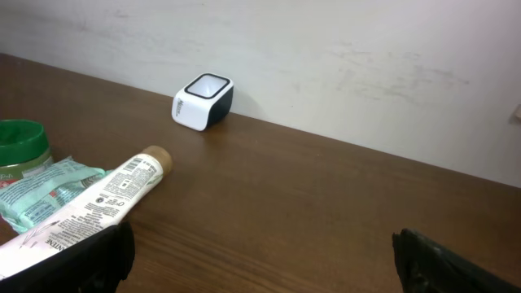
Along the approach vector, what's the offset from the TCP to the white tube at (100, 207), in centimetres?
15.6 centimetres

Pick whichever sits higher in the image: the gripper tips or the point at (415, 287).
The gripper tips

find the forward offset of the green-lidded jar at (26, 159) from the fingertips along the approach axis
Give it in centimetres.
17.4 centimetres

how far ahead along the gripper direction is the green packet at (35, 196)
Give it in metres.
0.150 metres

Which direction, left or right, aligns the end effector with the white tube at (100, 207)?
Left

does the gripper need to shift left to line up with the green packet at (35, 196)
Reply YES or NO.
YES

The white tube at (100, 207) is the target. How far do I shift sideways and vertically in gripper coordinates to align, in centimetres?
17.0 centimetres left; 10.6 centimetres down

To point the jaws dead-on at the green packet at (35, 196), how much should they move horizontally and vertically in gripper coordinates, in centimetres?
23.0 centimetres left; 8.9 centimetres down

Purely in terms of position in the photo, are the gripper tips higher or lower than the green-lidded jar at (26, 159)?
Lower

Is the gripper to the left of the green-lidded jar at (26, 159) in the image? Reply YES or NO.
NO

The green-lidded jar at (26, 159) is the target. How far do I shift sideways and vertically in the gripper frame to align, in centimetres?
24.8 centimetres left; 5.8 centimetres down

